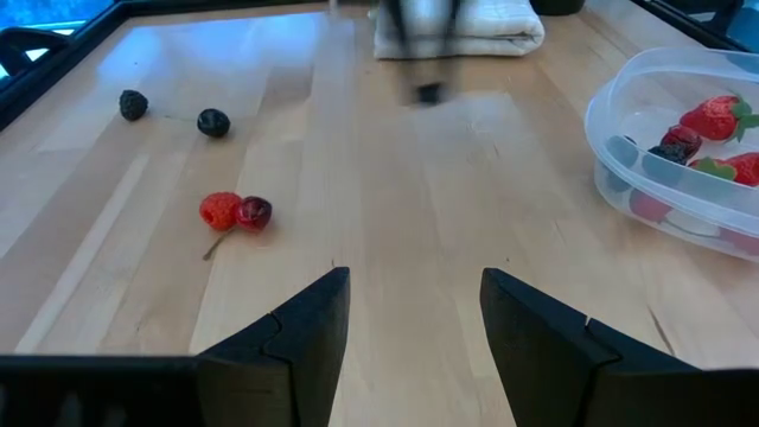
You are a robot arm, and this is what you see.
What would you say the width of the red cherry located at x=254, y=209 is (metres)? That'd be about 0.020 metres.
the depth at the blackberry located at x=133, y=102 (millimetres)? 346 millimetres.
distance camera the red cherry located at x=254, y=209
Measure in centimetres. 24.0 centimetres or so.
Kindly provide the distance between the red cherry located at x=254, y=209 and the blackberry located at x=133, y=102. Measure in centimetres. Estimated: 20.7 centimetres.
